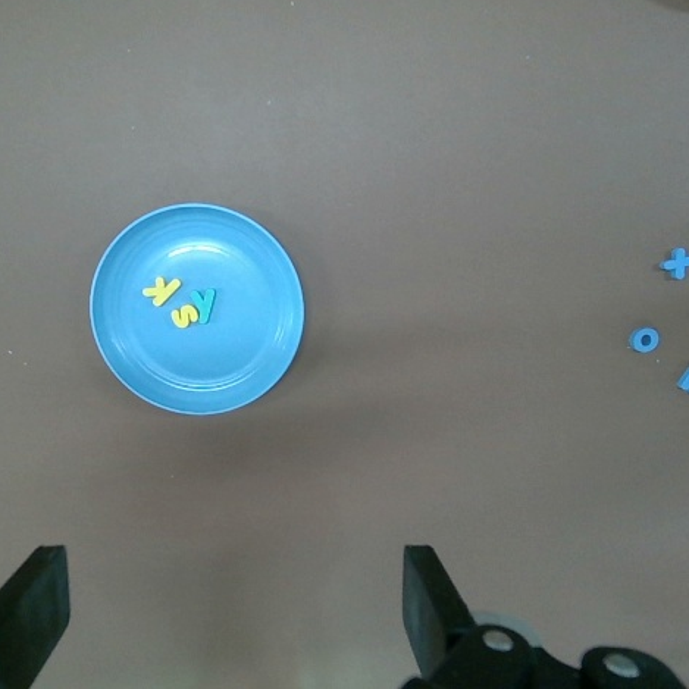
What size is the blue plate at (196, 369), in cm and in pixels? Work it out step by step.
True size: about 19.6 cm
Edge pixels: (91, 309), (303, 309)
Size in pixels = 303 - 91 = 212 px
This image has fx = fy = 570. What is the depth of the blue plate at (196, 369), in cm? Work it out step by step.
Depth = focal length * true size / size in pixels = 570 * 19.6 / 212 = 52.7 cm
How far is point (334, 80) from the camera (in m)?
0.51
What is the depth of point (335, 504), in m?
0.59
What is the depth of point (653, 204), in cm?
53.8
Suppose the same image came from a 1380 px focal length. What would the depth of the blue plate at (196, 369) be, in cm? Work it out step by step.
Depth = focal length * true size / size in pixels = 1380 * 19.6 / 212 = 127.6 cm
